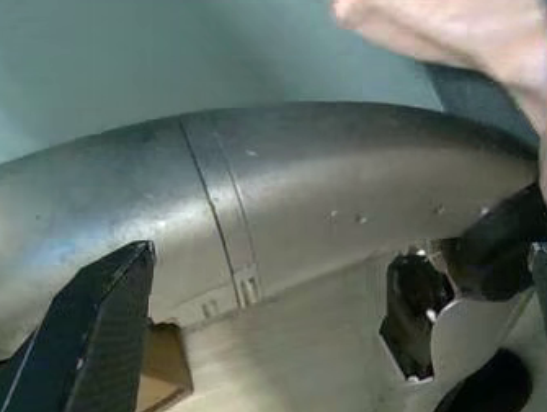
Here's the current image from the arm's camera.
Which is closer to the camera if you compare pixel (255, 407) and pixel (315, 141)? Pixel (315, 141) is in front.
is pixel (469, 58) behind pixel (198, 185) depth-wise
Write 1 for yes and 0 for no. 0
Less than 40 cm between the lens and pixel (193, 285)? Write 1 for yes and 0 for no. 1
